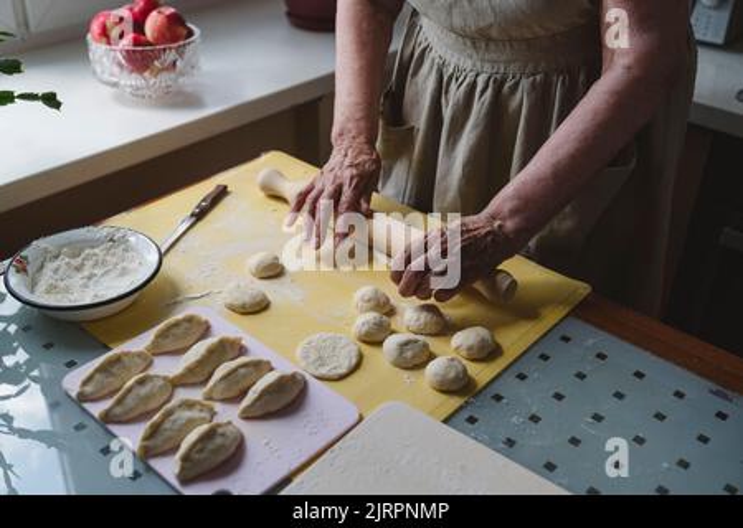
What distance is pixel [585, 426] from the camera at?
I'd say 144.4 centimetres.

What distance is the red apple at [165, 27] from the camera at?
I'd say 205.8 centimetres.

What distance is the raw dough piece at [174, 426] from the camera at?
I'd say 142.1 centimetres.

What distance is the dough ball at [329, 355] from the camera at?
I'd say 152.9 centimetres.

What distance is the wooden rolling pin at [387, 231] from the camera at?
I'd say 170.1 centimetres.

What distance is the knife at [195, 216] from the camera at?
I'd say 175.2 centimetres.

